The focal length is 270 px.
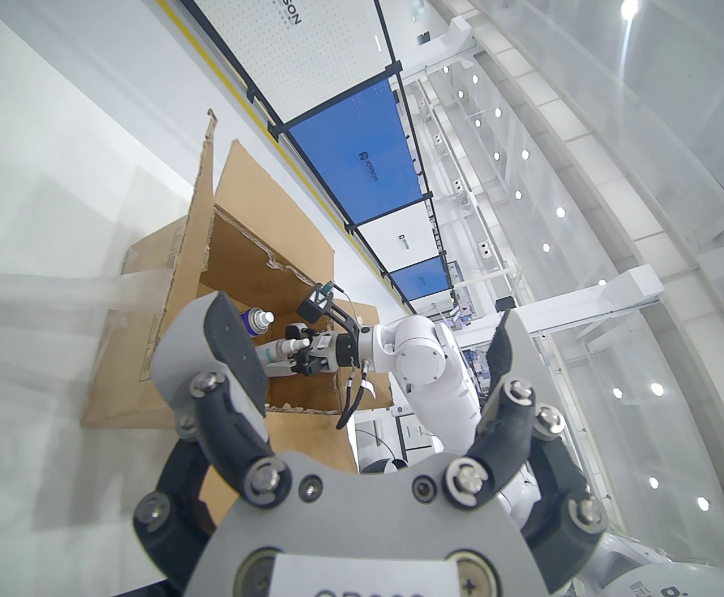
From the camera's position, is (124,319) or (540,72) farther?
(540,72)

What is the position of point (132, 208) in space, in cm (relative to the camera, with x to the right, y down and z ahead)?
(-35.4, -13.5, 38.6)

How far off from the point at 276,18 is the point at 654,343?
6211 mm

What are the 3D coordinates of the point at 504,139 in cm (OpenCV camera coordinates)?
(301.9, -354.8, 584.2)

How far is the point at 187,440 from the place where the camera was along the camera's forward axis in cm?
7.7

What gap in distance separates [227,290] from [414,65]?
7.083 metres

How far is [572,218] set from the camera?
498.4 cm

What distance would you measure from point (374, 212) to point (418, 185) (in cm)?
62.1

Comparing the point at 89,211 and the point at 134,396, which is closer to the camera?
the point at 134,396

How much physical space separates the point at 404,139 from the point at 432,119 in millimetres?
4676

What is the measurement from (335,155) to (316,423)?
2.741 metres

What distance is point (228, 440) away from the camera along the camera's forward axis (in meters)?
0.066

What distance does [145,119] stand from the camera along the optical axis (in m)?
1.138

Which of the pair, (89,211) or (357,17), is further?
(357,17)

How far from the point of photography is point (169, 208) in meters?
0.446

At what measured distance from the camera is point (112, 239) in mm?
348

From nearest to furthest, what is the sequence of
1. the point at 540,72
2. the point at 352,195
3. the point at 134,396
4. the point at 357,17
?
the point at 134,396, the point at 357,17, the point at 352,195, the point at 540,72

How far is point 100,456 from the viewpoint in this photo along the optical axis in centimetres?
27.0

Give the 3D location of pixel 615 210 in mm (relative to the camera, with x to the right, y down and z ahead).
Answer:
(3924, -1409, 4075)

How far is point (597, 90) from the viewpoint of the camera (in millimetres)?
3878

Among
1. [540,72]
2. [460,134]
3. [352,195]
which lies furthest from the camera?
[460,134]

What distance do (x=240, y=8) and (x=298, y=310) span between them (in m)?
2.279

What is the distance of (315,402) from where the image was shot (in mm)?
487
